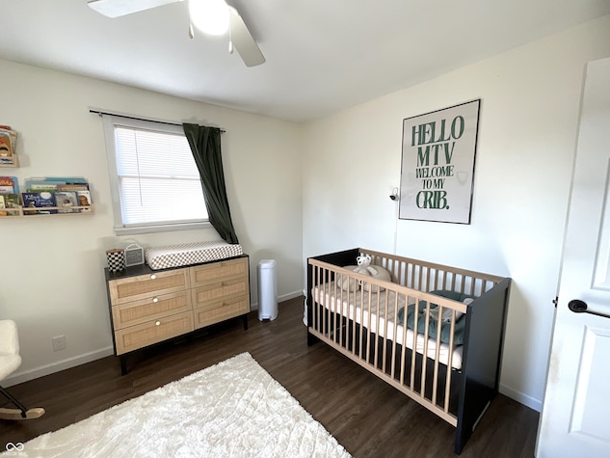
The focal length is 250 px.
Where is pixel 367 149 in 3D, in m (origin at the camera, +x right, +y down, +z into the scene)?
(0.68, -0.85, 2.75)

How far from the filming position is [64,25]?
145 cm

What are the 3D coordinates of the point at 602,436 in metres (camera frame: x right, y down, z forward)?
(1.40, 0.98, 1.19)

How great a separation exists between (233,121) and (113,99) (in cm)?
112

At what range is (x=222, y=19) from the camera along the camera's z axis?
43.7 inches

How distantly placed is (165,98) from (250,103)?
0.82 m

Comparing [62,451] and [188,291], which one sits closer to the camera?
[62,451]

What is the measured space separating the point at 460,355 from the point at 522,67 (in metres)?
1.89

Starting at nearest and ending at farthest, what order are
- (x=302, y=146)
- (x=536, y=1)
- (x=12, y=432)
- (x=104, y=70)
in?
1. (x=536, y=1)
2. (x=12, y=432)
3. (x=104, y=70)
4. (x=302, y=146)

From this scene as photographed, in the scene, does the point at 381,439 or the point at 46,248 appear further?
the point at 46,248

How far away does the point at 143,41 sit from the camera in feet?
5.27

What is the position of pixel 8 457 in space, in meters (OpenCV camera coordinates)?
(-1.66, 1.28, 1.42)

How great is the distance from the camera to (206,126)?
271 centimetres

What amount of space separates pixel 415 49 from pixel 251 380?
2.71 metres

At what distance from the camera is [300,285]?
3791 millimetres

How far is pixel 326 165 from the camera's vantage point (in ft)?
10.8

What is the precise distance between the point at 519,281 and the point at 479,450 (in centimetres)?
110

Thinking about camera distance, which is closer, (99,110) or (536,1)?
(536,1)

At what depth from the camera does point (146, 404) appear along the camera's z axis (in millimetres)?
1777

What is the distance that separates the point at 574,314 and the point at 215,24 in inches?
84.6

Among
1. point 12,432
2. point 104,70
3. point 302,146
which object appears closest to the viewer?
point 12,432

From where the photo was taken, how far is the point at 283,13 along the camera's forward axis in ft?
4.54

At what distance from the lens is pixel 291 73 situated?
6.73 ft
